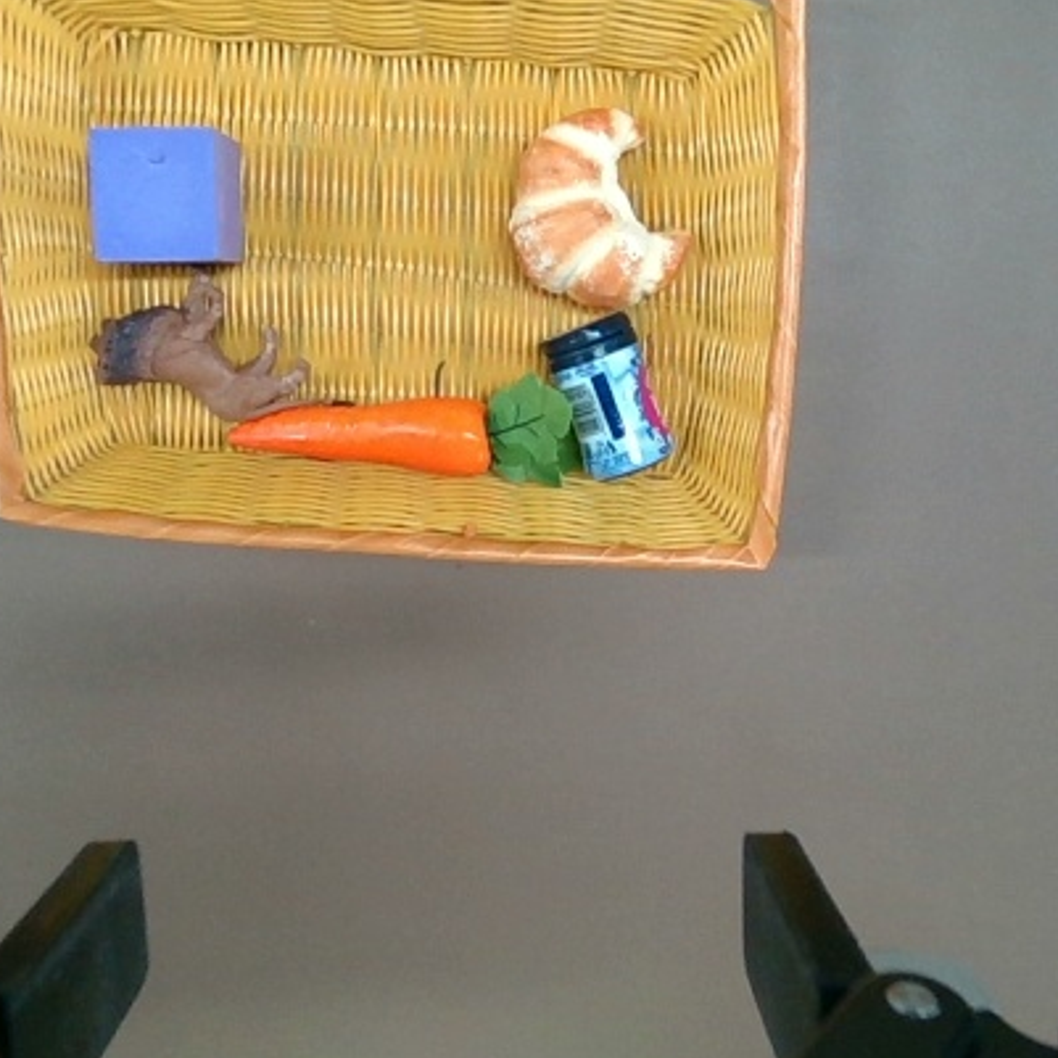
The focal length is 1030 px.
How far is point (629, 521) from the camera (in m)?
0.535
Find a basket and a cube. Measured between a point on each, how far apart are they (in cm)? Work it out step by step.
Basket: pixel (383, 72), depth ≈ 53.1 cm
Cube: pixel (159, 183), depth ≈ 48.5 cm
Difference across the image ≈ 12.3 cm
Depth difference = 53.1 − 48.5 = 4.6 cm
Total distance = √(difference across the image² + depth difference²) = √(12.3² + 4.6²) = 13.1 cm
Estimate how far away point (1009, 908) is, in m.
0.612
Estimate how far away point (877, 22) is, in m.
0.527
